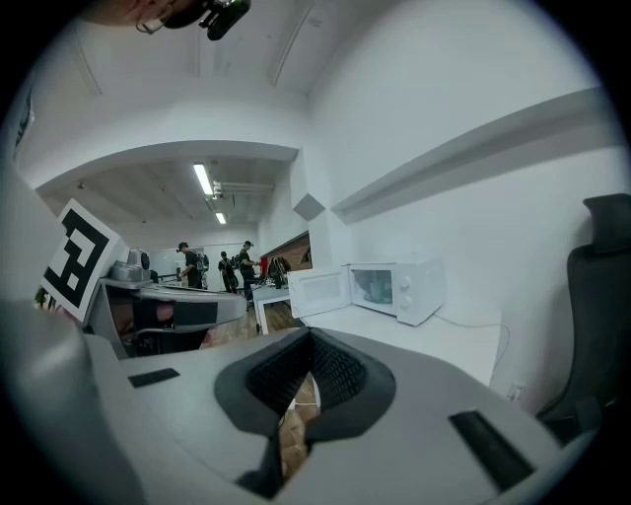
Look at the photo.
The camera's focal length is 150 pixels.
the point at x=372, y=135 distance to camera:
0.73 m
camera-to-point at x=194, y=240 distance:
4.62 m
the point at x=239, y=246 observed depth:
5.18 m
